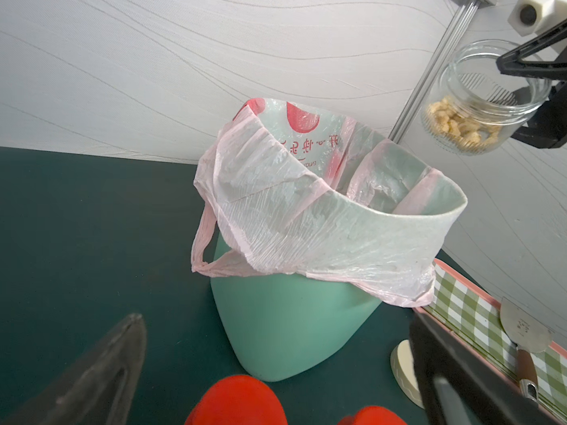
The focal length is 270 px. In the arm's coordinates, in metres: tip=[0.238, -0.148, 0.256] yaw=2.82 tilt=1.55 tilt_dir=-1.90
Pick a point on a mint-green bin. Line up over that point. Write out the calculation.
Mint-green bin: at (292, 317)
Going straight down, the gripper lands: below the image
Offset right in the image ~ 0.059 m
Offset up in the image ~ 0.106 m
Image right, in the arm's axes = (cos(yaw), sin(yaw)) = (cos(2.82), sin(2.82)) = (-0.949, 0.316)
Image up, in the arm's axes = (-sin(yaw), cos(yaw)) = (-0.316, -0.949)
Move = offset right * image right + offset up * image up = 0.059 * (-0.949, 0.316) + 0.106 * (-0.316, -0.949) = (-0.089, -0.082) m
Target = tip + move = (0.238, -0.148) + (-0.089, -0.082) = (0.149, -0.230) m
Length of the move = sqrt((-0.089)**2 + (-0.082)**2) = 0.121 m
Already lined up (within 0.02 m)? 0.121 >= 0.02, so no
